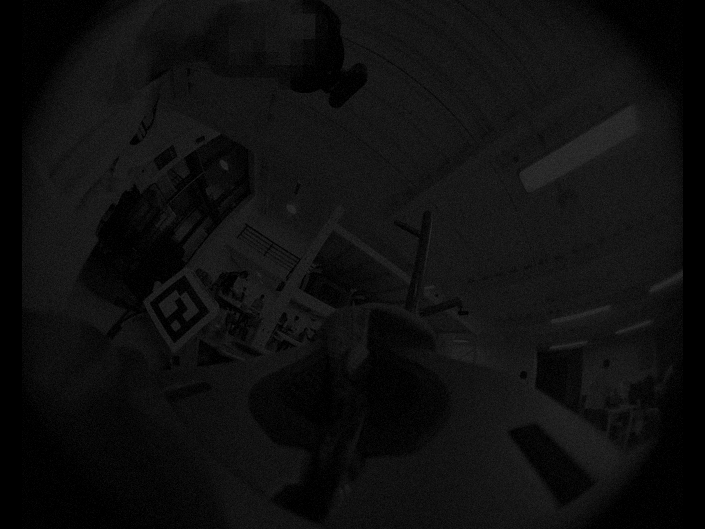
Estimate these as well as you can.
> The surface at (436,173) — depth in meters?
Maybe 1.17 meters.
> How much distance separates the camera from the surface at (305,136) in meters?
Somewhere near 1.28 meters.
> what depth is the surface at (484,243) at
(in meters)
Roughly 1.58 meters from the viewpoint.
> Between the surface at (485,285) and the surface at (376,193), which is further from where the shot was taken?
The surface at (485,285) is the farther one.
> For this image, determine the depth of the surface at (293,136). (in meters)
Maybe 1.30 meters.
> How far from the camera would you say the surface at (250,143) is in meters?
Roughly 1.43 meters.
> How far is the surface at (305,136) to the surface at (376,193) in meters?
My estimate is 0.96 meters.
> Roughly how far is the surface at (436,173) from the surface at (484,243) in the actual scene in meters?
1.13 meters
